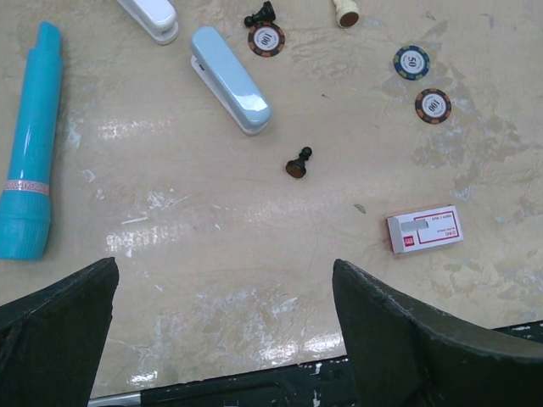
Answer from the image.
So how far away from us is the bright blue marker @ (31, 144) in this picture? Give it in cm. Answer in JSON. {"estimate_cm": 31.6}
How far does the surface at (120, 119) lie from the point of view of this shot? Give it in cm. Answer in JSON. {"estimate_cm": 36.1}
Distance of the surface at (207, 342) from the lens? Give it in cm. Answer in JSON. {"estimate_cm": 34.4}
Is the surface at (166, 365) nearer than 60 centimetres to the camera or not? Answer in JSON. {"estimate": true}
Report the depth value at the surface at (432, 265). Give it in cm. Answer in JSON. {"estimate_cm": 38.4}
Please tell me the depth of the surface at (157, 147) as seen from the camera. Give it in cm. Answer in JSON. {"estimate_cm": 36.2}
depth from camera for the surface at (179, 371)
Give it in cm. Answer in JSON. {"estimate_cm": 33.7}
